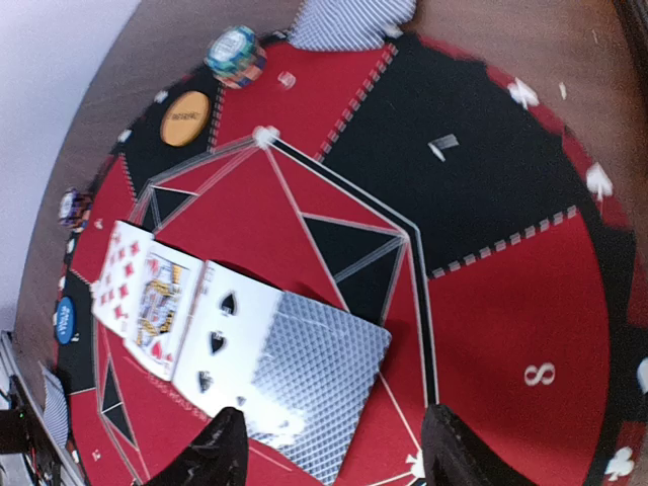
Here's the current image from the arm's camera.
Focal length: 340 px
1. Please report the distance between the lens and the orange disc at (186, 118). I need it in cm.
24.5
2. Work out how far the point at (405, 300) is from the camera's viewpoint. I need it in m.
0.152
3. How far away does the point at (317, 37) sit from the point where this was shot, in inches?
8.0
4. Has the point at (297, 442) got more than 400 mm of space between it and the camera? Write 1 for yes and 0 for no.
0
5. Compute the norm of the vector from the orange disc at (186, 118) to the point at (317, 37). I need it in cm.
11.9
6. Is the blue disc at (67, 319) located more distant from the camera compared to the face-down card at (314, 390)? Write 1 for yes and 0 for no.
1
